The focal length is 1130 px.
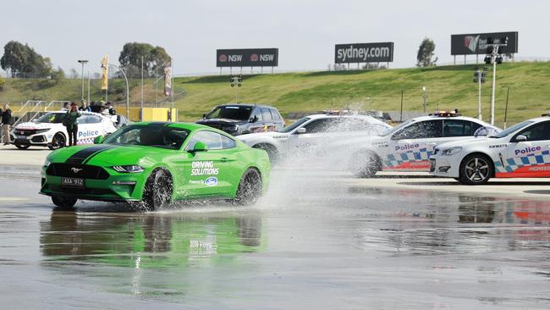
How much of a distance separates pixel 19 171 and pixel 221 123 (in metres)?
8.55

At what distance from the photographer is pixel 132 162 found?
606 inches

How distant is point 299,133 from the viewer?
94.4 ft

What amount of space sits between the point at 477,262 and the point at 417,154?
15.6 metres

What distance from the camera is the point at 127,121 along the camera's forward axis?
4672cm

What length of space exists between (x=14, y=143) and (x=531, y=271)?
1278 inches

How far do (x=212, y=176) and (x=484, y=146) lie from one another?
30.4 ft

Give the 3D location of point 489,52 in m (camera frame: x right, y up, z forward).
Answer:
(8.91, 4.27, 46.88)

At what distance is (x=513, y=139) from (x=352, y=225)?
10671mm

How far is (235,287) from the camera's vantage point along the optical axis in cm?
864

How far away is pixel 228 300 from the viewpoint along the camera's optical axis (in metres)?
8.00

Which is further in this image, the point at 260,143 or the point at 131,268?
the point at 260,143

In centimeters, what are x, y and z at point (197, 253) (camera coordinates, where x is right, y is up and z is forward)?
(-75, -95, 1092)

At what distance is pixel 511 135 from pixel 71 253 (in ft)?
50.7

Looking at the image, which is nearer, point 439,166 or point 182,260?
point 182,260

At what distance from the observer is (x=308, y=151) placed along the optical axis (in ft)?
94.1

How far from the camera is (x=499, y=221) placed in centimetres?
1567

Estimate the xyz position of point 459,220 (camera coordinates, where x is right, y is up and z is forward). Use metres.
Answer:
(2.57, -0.91, 15.71)

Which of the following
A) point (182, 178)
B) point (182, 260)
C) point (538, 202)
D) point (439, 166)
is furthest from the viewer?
point (439, 166)

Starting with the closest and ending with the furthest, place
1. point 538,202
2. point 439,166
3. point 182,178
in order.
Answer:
point 182,178 < point 538,202 < point 439,166

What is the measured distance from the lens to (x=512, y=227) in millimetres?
14734

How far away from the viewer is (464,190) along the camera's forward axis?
894 inches

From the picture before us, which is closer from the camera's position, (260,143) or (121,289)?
(121,289)
